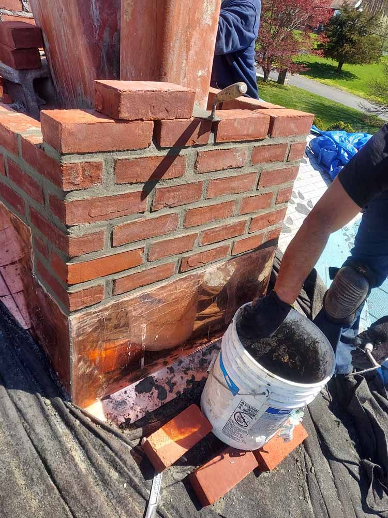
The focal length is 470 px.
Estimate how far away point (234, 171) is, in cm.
112.5
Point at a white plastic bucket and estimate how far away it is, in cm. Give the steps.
Position in the image: (257, 389)
Edges: (212, 424), (325, 336)
Size in the image = sqrt((325 - 212)^2 + (424 - 336)^2) = 143 px
Actual size: about 34.7 cm
Distance from the camera = focal length * actual size / size in the image = 470 * 34.7 / 143 = 114.0 cm
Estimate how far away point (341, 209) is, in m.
1.24
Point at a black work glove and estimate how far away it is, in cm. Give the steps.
Position in the image: (262, 317)
Edges: (239, 335), (284, 302)
Size in the image = sqrt((284 - 239)^2 + (335 - 302)^2) = 56 px
Actual size: about 14.7 cm
Distance from the camera = focal length * actual size / size in the image = 470 * 14.7 / 56 = 123.4 cm
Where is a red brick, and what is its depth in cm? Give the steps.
Position in the image: (92, 131)
Edges: (42, 127), (151, 137)
Size in the image = sqrt((151 - 42)^2 + (137 - 127)^2) = 109 px
Actual size: about 19.9 cm
Distance from the camera = focal length * actual size / size in the image = 470 * 19.9 / 109 = 85.8 cm
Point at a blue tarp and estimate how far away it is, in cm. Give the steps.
Position in the image: (336, 148)
Edges: (314, 154), (371, 135)
Size in the image = sqrt((371 - 314)^2 + (154 - 135)^2) = 60 px
Actual size: about 39.8 cm
Distance from the camera = focal length * actual size / size in the image = 470 * 39.8 / 60 = 311.8 cm
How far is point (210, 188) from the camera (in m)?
1.10
